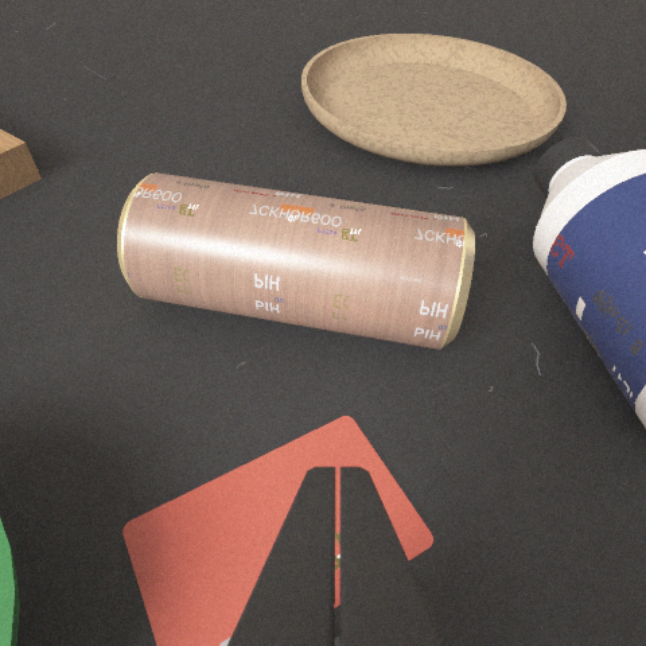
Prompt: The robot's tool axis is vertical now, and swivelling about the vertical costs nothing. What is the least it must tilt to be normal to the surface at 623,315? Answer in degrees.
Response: ~77°

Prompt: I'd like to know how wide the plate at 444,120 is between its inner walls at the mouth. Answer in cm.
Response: ~16.7 centimetres

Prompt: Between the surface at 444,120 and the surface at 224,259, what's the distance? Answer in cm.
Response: ~22.1 centimetres

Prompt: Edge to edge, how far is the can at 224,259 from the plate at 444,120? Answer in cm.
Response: ~8.5 centimetres

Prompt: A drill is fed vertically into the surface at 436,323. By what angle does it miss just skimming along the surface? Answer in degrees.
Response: ~8°

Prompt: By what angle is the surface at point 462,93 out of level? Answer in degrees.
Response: ~0°

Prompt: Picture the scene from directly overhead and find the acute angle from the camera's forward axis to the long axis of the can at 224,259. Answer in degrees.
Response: ~81°

